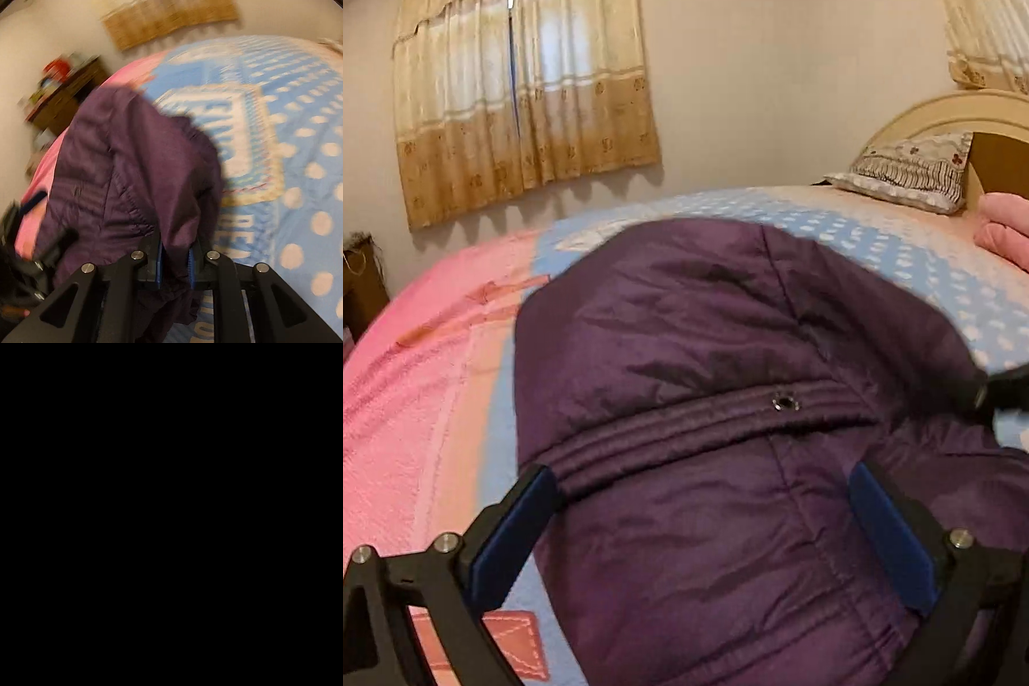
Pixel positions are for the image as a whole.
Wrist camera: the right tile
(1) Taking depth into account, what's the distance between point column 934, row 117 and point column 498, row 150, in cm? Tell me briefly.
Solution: The 3D distance between point column 934, row 117 and point column 498, row 150 comes to 187.8 cm.
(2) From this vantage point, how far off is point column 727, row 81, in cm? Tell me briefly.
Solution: Relative to the camera, point column 727, row 81 sits at a depth of 156.0 cm.
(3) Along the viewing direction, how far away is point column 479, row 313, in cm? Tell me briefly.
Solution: Point column 479, row 313 has a depth from the camera of 50.5 cm.
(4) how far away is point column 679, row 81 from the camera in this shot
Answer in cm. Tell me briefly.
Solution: The depth of point column 679, row 81 is 149.5 cm.
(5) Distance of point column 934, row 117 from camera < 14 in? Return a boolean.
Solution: false
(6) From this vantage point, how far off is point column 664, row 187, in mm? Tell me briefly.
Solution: Point column 664, row 187 has a depth from the camera of 1780 mm.
